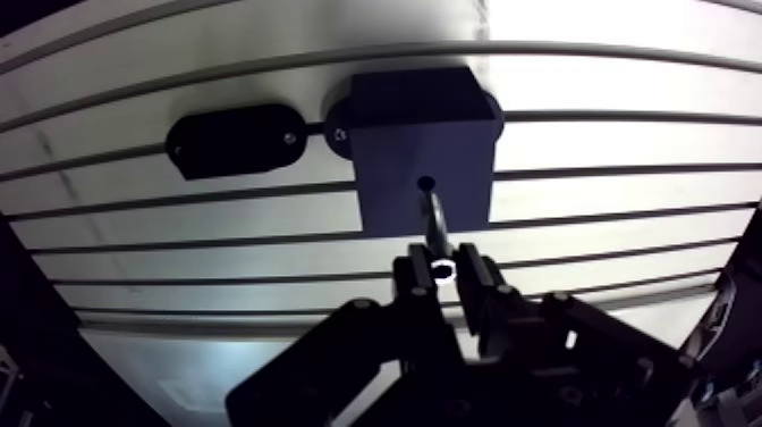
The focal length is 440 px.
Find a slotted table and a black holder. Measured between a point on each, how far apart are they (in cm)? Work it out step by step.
Slotted table: pixel (624, 148), depth ≈ 28.9 cm
Black holder: pixel (233, 140), depth ≈ 27.8 cm
Offset in the image plane ≈ 28.7 cm
Depth offset = 28.9 − 27.8 = 1.1 cm
Total distance = √(offset in the image plane² + depth offset²) = √(28.7² + 1.1²) = 28.7 cm
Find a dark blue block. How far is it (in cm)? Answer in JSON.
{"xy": [391, 124], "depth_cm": 21.0}
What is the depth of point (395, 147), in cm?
21.6
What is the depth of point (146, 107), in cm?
27.4
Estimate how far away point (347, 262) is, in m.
0.37
